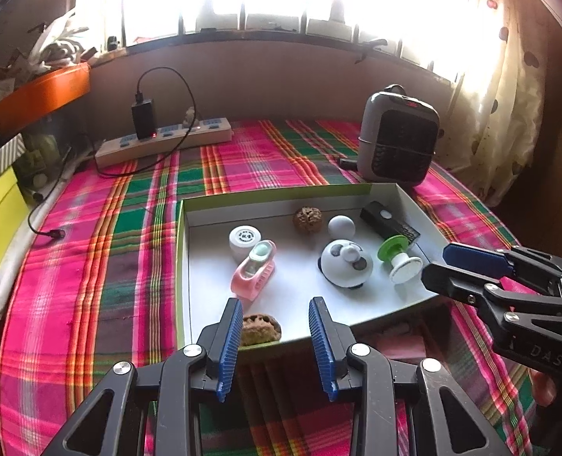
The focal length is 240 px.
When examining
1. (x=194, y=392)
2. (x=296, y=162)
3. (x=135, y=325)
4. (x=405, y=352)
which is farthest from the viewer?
(x=296, y=162)

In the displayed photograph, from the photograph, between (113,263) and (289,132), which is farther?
(289,132)

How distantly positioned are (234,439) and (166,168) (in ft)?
1.136

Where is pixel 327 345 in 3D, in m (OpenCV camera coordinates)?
(0.017, 0.043, 0.079)

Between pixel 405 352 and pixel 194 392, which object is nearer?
pixel 194 392

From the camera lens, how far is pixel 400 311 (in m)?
0.141

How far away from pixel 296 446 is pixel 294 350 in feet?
0.218

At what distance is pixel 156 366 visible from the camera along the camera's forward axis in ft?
0.217

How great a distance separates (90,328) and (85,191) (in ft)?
0.813

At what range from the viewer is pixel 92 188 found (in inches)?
11.19

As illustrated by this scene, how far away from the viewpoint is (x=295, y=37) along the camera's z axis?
16.58 inches

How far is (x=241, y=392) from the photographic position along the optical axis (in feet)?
0.412

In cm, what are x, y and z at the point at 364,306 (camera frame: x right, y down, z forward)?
(6.8, 6.3, 17.8)

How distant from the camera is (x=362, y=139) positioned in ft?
0.988

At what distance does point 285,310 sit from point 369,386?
0.120 meters

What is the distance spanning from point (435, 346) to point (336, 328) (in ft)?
0.447

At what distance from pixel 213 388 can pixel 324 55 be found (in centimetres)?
62.3

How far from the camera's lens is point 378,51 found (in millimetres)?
466

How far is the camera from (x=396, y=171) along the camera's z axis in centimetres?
30.7

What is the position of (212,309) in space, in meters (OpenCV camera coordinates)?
(-0.051, 0.060, 0.167)

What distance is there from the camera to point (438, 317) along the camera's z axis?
0.570ft

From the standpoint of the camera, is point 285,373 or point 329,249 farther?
point 329,249

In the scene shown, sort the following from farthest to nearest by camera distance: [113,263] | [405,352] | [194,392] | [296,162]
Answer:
[296,162], [113,263], [405,352], [194,392]
